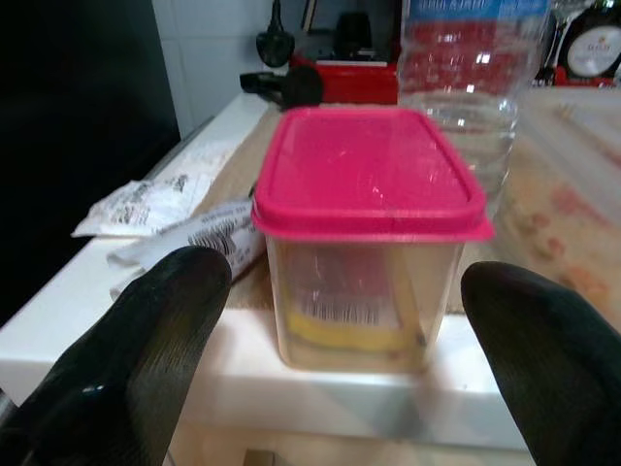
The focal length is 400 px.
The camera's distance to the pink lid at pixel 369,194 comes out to 113 mm.
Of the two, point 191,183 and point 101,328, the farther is point 191,183.
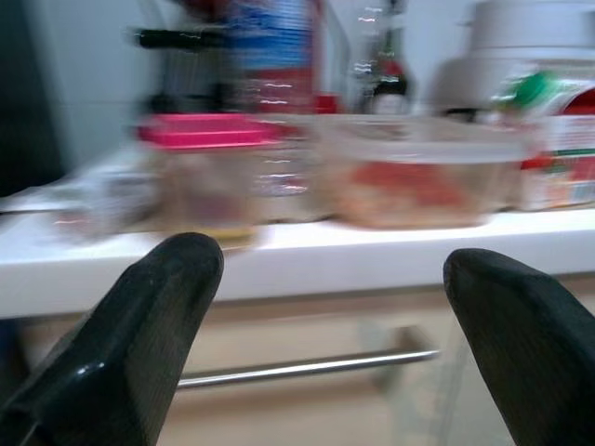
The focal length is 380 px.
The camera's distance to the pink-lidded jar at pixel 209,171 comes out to 209 mm.
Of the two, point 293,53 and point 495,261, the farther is point 293,53.
